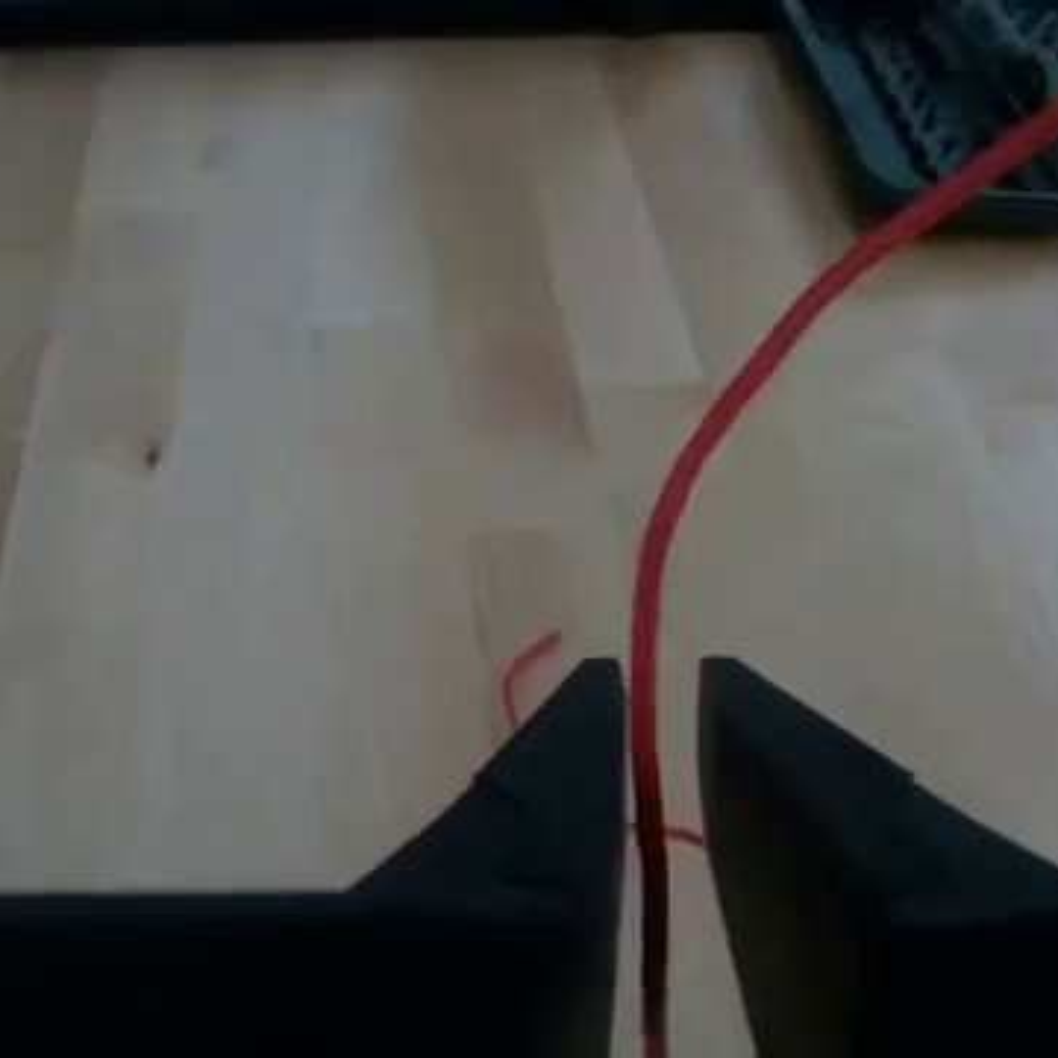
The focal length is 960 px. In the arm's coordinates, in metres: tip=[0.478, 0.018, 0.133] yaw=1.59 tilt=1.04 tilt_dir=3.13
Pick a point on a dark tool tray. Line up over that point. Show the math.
Dark tool tray: pixel (930, 72)
Where the gripper would land: (588, 986)
Offset right in the picture: about 0.155 m
Offset up in the picture: about 0.376 m
Picture right, in the arm's axes = (cos(yaw), sin(yaw)) = (cos(1.59), sin(1.59)) = (-0.019, 1.000)
Picture up, in the arm's axes = (-sin(yaw), cos(yaw)) = (-1.000, -0.019)
Move = offset right * picture right + offset up * picture up = 0.155 * (-0.019, 1.000) + 0.376 * (-1.000, -0.019) = (-0.379, 0.148) m
New position = tip + move = (0.478, 0.018) + (-0.379, 0.148) = (0.099, 0.166) m
Distance to move = sqrt((-0.379)^2 + 0.148^2) = 0.407 m
Already lined up (within 0.02 m)? 0.407 >= 0.02, so no
